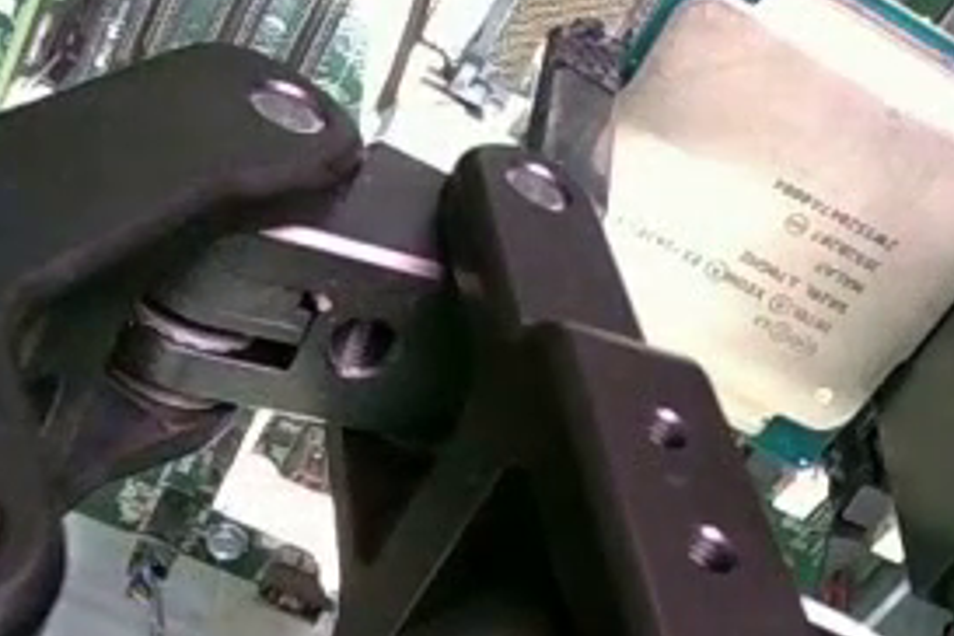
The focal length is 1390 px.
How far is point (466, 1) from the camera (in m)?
0.202
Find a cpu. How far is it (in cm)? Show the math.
Position in the image: (843, 211)
Opposite edges: (622, 91), (953, 300)
Size in pixels = √((953 − 622)² + (300 − 91)²) = 391 px
Real size ≈ 4.2 cm
Distance from the camera = focal length × real size / size in pixels = 1390 × 4.2 / 391 = 14.9 cm
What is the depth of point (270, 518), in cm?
19.4
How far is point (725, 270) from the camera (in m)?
0.149
